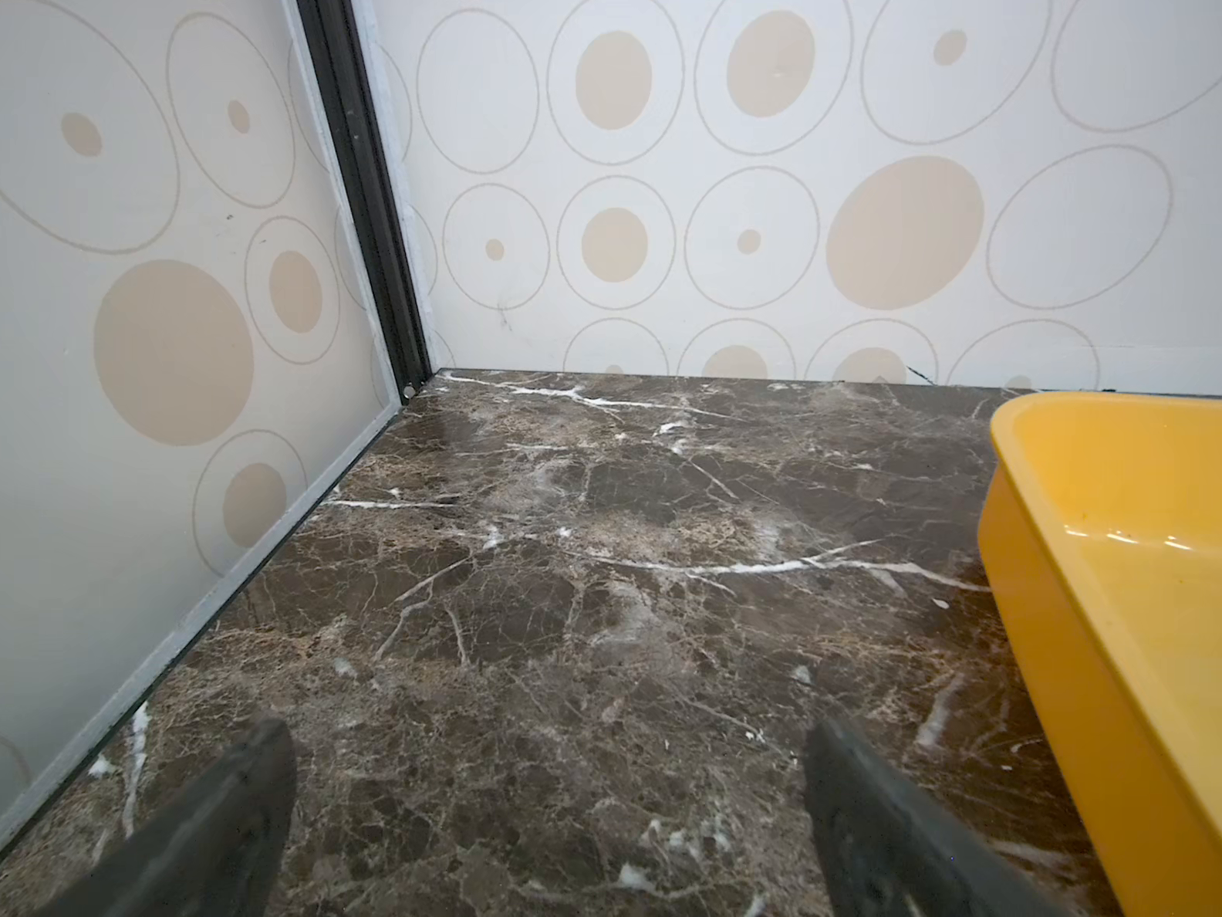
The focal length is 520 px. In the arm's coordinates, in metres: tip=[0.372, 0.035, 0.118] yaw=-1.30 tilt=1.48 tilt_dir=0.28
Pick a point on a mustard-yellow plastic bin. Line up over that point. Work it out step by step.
Mustard-yellow plastic bin: pixel (1140, 509)
Spot straight below the gripper: below the image
Error right in the image ≈ 0.279 m
Error up in the image ≈ 0.142 m
Image right, in the arm's axes = (cos(yaw), sin(yaw)) = (cos(-1.30), sin(-1.30)) = (0.267, -0.964)
Image up, in the arm's axes = (-sin(yaw), cos(yaw)) = (0.964, 0.267)
Move = error right * image right + error up * image up = 0.279 * (0.267, -0.964) + 0.142 * (0.964, 0.267) = (0.211, -0.231) m
New position = tip + move = (0.372, 0.035) + (0.211, -0.231) = (0.583, -0.196) m
Length of the move = sqrt(0.211^2 + (-0.231)^2) = 0.313 m
Lined up before moving (within 0.02 m)? 0.313 >= 0.02, so no
